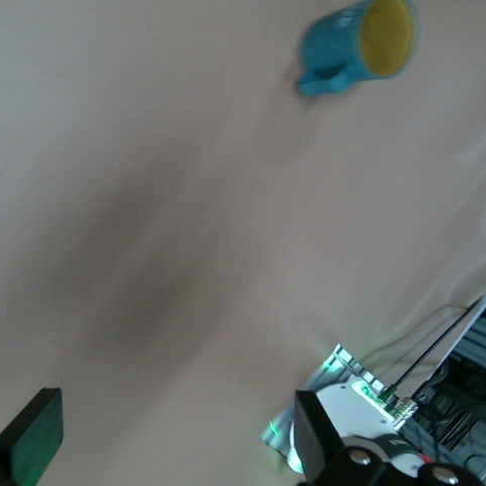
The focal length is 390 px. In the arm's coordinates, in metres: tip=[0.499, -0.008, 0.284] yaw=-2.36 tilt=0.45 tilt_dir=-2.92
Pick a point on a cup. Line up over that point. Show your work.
Cup: pixel (382, 50)
Going straight down, the gripper lands at: (92, 227)
Offset right in the image ≈ 0.320 m
Offset up in the image ≈ 0.177 m
Image right, in the arm's axes = (cos(yaw), sin(yaw)) = (cos(-2.36), sin(-2.36)) = (-0.710, -0.704)
Image up, in the arm's axes = (-sin(yaw), cos(yaw)) = (0.704, -0.710)
Move = offset right × image right + offset up × image up = 0.320 × (-0.710, -0.704) + 0.177 × (0.704, -0.710) = (-0.103, -0.351) m
Target = tip + move = (0.499, -0.008) + (-0.103, -0.351) = (0.396, -0.359) m
Distance to move = √((-0.103)² + (-0.351)²) = 0.366 m
Lined up already (within 0.02 m)? 0.366 ≥ 0.02, so no
